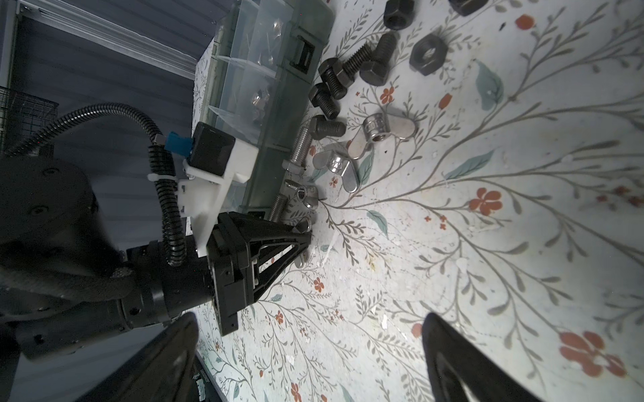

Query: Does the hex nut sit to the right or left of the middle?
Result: right
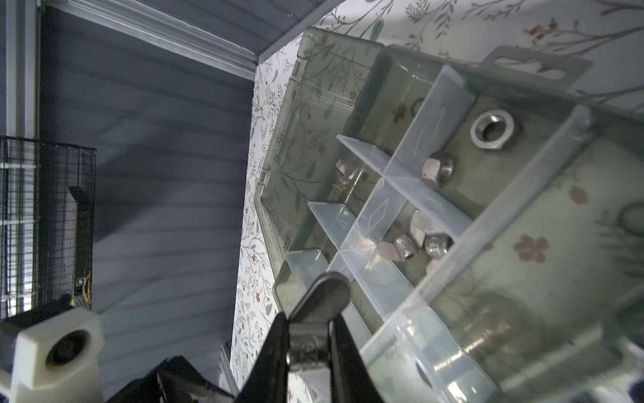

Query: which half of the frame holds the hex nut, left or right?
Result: right
